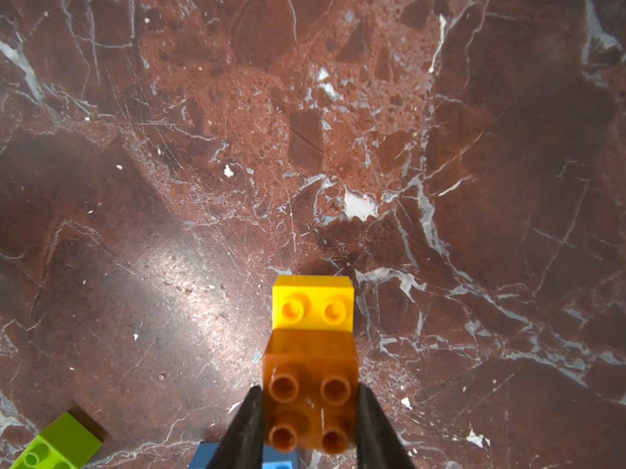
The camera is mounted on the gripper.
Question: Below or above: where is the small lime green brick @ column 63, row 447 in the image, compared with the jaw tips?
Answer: below

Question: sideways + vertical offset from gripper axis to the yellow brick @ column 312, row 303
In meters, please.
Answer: right 0.001 meters; up 0.022 meters

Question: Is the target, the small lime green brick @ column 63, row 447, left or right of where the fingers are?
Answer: left

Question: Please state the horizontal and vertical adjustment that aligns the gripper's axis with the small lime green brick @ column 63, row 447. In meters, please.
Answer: left 0.150 meters; down 0.091 meters

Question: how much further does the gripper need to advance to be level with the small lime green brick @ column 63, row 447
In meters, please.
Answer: 0.032 meters

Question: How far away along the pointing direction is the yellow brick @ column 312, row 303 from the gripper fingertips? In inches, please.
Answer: 0.8 inches

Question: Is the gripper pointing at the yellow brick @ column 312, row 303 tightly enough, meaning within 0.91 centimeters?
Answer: no

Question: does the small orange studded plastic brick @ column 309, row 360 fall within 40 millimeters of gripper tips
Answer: yes

